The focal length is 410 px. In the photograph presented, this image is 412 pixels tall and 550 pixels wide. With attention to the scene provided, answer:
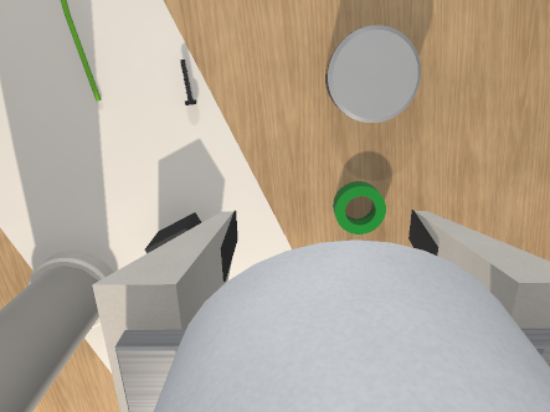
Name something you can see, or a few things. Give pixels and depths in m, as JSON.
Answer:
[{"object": "bolt", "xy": [185, 78], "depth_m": 0.388}, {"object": "can", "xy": [373, 73], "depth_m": 0.357}]

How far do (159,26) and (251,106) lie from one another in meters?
0.11

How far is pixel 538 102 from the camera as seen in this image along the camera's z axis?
39.5cm

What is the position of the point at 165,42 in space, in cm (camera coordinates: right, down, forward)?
(-10.2, -15.3, 38.6)

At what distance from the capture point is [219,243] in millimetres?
128

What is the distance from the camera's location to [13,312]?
359 mm

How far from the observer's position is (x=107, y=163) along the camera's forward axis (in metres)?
0.42

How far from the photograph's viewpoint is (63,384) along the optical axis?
0.52m

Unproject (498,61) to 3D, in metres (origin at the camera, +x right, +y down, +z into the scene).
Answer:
(0.219, -0.142, 0.383)

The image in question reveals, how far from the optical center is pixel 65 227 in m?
0.45

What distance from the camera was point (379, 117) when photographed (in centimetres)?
36.9

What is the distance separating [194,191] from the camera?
0.43 meters
